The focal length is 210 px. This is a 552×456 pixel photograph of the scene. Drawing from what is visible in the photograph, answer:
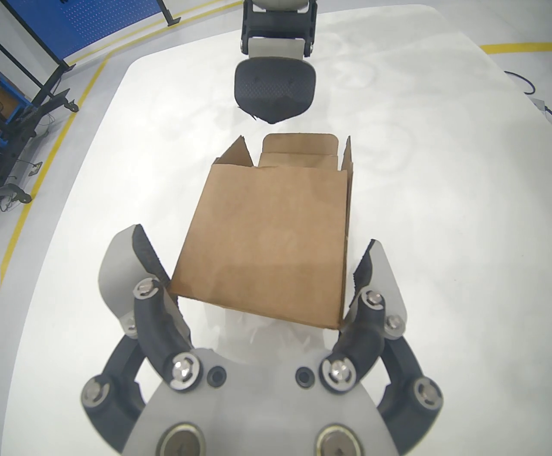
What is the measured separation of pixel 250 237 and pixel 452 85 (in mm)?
322

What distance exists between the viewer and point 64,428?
14.9 cm

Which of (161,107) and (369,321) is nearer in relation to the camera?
(369,321)

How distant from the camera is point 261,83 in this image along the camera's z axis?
0.15 m

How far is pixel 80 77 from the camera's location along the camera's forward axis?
2105 mm

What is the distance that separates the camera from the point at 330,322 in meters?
0.09

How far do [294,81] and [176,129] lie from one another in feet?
0.66

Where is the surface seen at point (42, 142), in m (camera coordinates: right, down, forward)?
(-1.979, -0.800, 1.687)

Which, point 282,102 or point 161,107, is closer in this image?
point 282,102

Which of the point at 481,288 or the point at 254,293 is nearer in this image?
the point at 254,293

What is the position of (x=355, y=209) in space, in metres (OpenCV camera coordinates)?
(0.083, -0.020, 0.187)

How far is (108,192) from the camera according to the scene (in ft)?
0.84

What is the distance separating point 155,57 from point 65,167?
1606 millimetres

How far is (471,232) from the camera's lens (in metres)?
0.16

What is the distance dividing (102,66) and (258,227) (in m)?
3.16

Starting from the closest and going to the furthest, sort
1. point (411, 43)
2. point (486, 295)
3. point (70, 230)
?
1. point (486, 295)
2. point (70, 230)
3. point (411, 43)

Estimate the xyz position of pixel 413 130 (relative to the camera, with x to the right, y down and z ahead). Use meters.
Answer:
(0.159, -0.107, 0.211)

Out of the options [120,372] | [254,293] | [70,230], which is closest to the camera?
[120,372]

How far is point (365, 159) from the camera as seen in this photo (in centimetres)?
20.7

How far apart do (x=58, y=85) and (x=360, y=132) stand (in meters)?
3.62

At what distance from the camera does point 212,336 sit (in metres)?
0.16

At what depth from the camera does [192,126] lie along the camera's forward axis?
27.7 cm

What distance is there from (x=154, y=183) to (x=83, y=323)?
16.2cm
